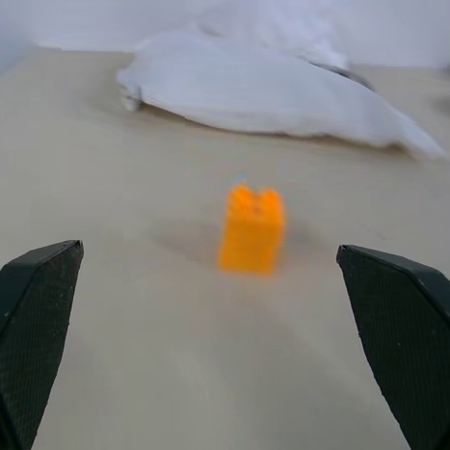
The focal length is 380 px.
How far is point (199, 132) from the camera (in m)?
0.376
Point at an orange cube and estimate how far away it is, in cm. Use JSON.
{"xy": [254, 225], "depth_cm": 20.7}
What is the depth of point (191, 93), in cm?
39.2
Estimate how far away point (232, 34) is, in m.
0.523
